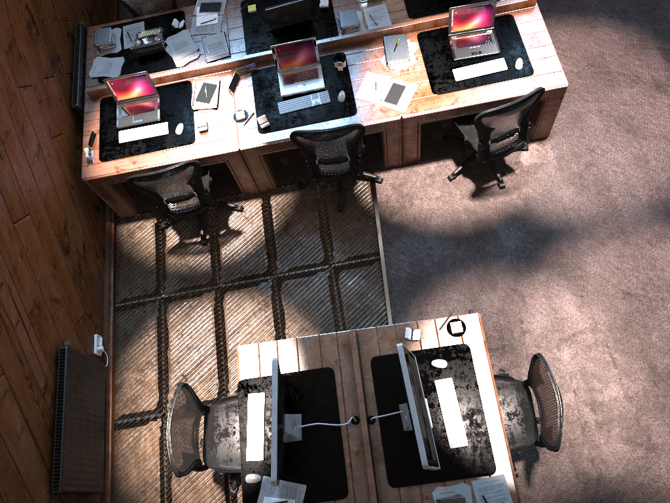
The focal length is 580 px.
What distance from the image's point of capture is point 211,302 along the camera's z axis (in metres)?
5.13

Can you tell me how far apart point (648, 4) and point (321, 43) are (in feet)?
11.2

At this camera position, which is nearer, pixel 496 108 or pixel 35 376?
pixel 35 376

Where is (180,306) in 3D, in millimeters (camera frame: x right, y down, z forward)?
(-1373, 491, 5149)

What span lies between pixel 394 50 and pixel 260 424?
324 centimetres

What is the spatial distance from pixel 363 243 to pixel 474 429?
1.99m

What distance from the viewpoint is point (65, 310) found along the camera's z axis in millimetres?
4483

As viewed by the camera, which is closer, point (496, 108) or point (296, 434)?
point (296, 434)

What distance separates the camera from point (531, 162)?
5.28 m

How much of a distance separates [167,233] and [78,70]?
1.68 metres

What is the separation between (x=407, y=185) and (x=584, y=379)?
7.23 feet

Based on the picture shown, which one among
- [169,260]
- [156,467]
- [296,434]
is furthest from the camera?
[169,260]

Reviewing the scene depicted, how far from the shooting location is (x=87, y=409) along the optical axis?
4.37 meters

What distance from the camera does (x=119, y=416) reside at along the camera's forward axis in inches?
190

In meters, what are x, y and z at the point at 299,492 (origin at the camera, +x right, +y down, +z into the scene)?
(-0.22, 1.54, 3.72)

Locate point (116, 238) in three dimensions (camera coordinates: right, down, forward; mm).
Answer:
(-2073, -121, 5496)

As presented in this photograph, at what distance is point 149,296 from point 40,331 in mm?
1206

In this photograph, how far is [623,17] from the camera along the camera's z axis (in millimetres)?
5792

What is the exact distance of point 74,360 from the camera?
4316mm

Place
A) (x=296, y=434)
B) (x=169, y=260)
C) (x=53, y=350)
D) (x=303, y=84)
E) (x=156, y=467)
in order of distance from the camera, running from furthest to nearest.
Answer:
1. (x=169, y=260)
2. (x=303, y=84)
3. (x=156, y=467)
4. (x=53, y=350)
5. (x=296, y=434)

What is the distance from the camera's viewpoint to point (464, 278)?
4924 mm

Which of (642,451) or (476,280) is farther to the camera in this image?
(476,280)

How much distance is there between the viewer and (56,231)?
4569 mm
